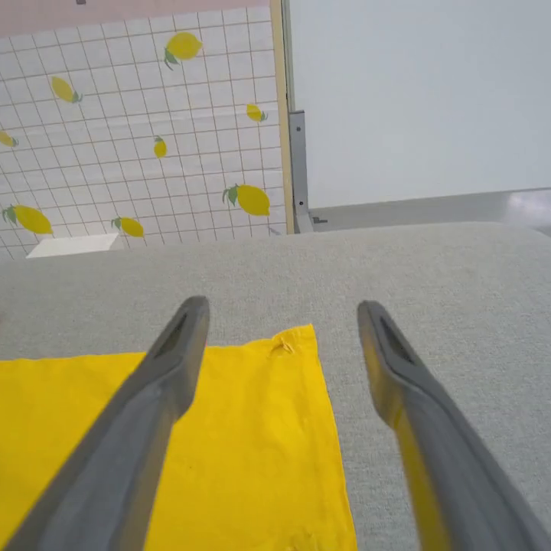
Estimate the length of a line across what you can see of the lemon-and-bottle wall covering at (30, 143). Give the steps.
Actual size ≈ 49.0 cm
Opposite edges: (20, 34), (39, 238)
Size in the image = √((39 − 20)² + (238 − 34)²) = 205 px
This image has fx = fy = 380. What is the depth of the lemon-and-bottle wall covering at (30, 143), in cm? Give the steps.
Depth = focal length × actual size / size in the image = 380 × 49.0 / 205 = 90.8 cm
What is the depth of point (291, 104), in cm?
101.0
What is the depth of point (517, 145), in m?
1.099
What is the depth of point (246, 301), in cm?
37.1
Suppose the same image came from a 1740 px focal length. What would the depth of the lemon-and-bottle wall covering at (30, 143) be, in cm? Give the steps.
Depth = focal length × actual size / size in the image = 1740 × 49.0 / 205 = 415.9 cm
